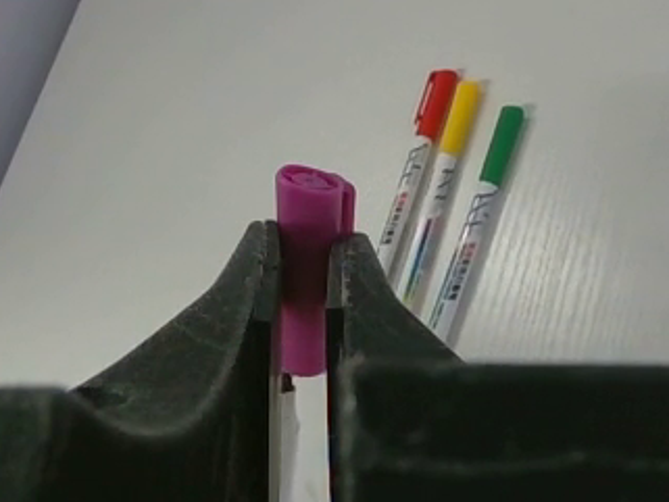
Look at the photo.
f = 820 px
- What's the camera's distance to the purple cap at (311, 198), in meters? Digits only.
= 0.139
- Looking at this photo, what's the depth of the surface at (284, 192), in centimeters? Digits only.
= 14.0
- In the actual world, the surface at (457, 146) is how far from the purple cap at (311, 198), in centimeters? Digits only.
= 30.0
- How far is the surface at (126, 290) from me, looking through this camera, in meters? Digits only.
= 0.584
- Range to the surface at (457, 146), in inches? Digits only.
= 16.8
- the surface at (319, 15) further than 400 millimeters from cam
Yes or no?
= Yes
